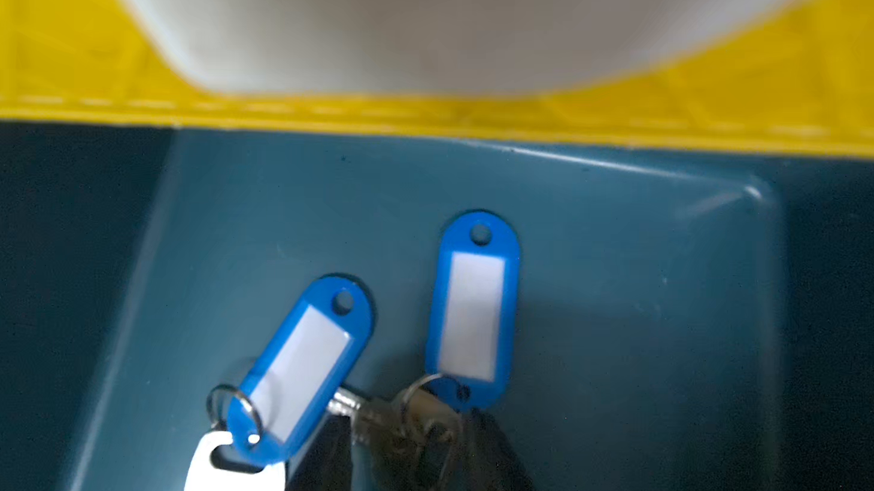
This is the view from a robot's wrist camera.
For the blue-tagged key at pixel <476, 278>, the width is 23 mm.
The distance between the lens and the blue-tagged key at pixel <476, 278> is 115 mm.
